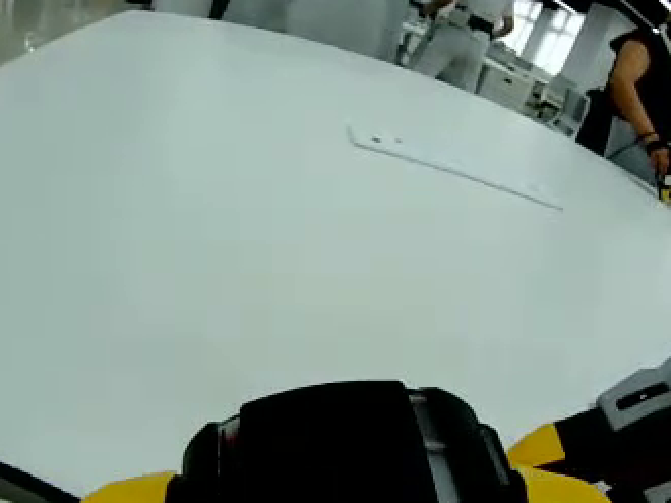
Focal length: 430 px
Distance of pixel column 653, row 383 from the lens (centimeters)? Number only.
13.4
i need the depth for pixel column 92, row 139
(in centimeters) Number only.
30.7
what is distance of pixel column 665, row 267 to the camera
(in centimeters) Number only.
53.7
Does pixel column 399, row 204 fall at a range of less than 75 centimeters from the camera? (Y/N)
Y
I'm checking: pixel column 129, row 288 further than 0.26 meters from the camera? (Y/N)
N
